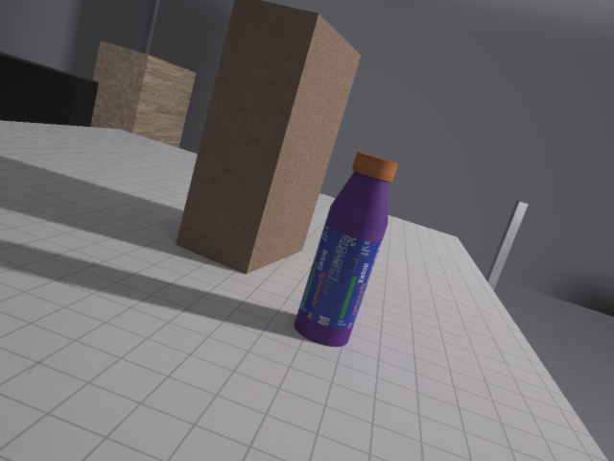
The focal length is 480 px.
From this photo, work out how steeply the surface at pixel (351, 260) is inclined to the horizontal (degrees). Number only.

90

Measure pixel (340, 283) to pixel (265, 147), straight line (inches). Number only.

6.0

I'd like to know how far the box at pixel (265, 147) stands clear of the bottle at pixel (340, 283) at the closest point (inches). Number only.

3.3

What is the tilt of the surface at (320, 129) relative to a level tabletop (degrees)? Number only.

90

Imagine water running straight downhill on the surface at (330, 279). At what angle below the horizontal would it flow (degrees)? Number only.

90

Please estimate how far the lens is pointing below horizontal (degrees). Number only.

12

